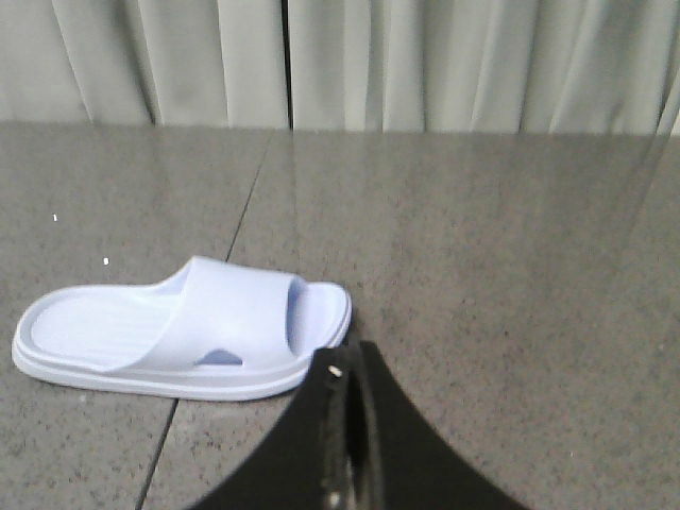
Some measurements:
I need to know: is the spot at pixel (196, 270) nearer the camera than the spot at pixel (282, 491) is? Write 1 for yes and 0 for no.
0
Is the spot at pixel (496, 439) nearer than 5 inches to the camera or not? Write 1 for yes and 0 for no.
0
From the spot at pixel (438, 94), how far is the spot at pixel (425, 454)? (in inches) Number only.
27.2
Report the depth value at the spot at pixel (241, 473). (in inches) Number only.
2.7
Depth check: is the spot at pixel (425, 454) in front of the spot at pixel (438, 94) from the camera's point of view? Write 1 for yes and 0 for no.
1
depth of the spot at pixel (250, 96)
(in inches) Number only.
28.8
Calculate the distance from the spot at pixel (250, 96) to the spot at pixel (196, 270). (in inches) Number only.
16.7
